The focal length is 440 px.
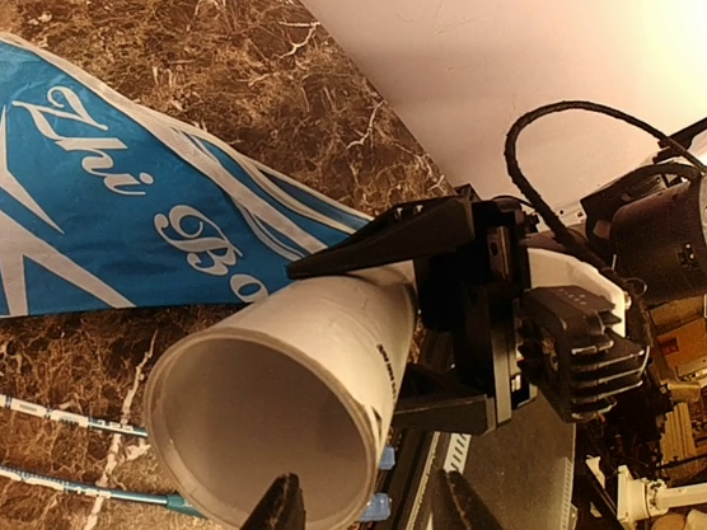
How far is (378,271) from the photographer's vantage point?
20.6cm

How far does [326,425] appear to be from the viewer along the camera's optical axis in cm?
13.7

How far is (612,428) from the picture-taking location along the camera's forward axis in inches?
117.79

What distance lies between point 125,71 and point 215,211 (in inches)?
6.74

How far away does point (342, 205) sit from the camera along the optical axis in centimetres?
49.1

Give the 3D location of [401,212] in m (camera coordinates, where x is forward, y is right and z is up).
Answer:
(0.184, 0.020, 0.022)

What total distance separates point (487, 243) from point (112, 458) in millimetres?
256

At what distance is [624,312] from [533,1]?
2.197 feet

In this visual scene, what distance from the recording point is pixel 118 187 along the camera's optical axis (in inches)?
11.11

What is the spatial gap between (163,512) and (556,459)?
2.258 feet

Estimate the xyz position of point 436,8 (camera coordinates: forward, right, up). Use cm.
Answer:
(64.6, 14.1, 43.6)

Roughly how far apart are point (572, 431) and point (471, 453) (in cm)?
42.9

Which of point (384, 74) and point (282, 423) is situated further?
point (384, 74)

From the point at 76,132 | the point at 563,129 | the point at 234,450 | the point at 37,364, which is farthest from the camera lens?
the point at 563,129

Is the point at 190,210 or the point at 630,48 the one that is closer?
the point at 190,210

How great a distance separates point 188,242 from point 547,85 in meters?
0.648

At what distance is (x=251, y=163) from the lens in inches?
15.64

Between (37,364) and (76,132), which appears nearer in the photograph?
(37,364)

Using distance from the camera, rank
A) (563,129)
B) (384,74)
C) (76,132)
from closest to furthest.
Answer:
1. (76,132)
2. (563,129)
3. (384,74)

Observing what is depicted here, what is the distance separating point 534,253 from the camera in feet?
0.602

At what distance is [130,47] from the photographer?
35.4 cm

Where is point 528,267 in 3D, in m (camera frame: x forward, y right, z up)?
(0.186, 0.078, -0.001)

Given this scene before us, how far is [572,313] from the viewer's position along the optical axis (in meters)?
0.117
